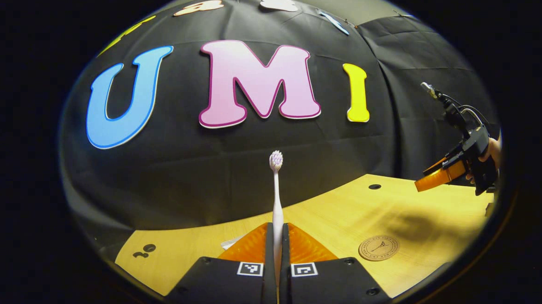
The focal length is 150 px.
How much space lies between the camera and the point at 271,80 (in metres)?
0.371

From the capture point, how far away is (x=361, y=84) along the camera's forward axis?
0.511 m

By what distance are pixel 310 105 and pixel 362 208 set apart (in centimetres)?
38.3

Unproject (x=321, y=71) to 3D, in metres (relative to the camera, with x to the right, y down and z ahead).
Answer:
(0.171, -0.326, 0.429)

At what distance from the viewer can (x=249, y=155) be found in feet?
1.273

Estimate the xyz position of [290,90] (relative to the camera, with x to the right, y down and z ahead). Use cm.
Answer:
(5.5, -20.2, 39.4)

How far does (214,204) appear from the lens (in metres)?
0.376

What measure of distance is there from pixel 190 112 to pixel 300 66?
1.185 feet

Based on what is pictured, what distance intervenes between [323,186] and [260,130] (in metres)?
0.314

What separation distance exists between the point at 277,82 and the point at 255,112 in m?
0.119

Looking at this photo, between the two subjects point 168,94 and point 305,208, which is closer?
point 168,94

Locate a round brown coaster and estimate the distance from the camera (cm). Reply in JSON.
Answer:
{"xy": [379, 247], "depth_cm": 16.6}

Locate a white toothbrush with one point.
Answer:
(275, 183)

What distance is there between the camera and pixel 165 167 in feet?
1.023

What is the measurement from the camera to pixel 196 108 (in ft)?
1.054

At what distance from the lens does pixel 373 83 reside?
0.550 metres

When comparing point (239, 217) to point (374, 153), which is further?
point (374, 153)

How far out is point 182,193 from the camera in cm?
33.8

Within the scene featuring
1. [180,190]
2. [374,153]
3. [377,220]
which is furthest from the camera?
[374,153]
